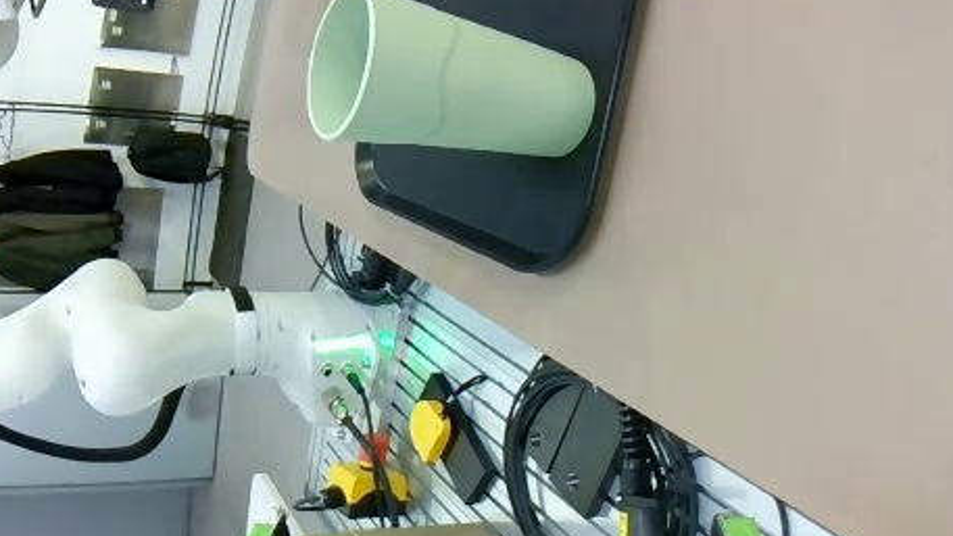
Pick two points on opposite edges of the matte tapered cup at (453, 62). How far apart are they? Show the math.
True span ≈ 7.3 cm
Edges: (446, 146), (457, 17)
Span in the image = √((457 − 446)² + (146 − 17)²) = 129 px
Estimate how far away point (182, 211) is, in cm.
409.6
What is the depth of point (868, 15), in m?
0.30
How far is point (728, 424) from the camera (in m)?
0.37
